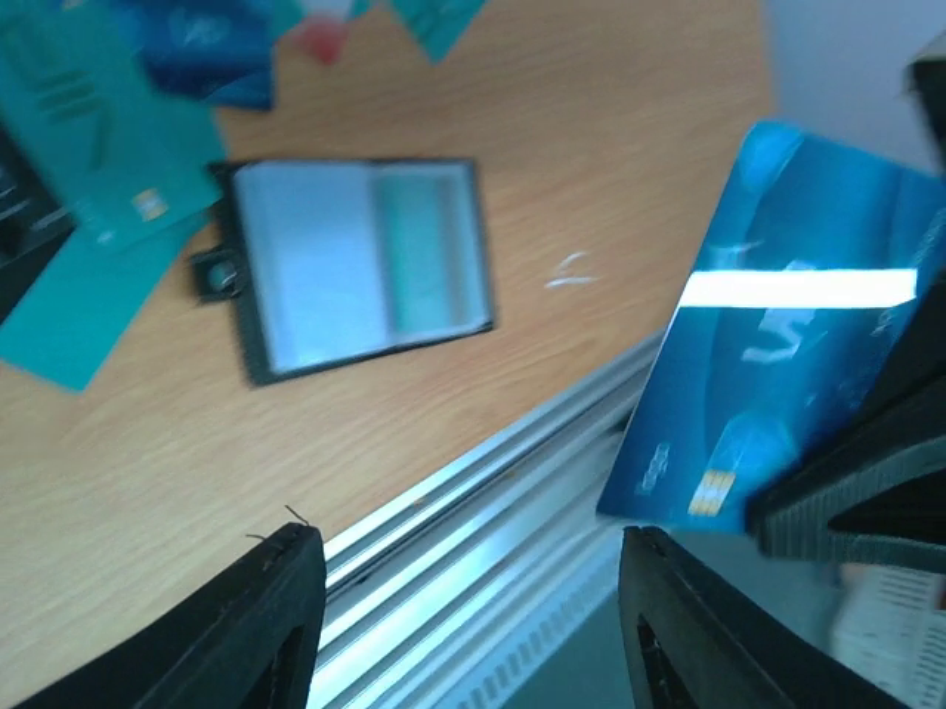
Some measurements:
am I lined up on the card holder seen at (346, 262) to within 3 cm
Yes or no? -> no
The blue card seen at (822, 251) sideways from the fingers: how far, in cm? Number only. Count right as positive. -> +6.5
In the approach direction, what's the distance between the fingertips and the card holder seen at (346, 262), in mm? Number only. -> 208
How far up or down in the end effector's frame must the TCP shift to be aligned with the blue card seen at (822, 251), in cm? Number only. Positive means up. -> +4.2
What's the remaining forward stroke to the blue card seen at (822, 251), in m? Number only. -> 0.034
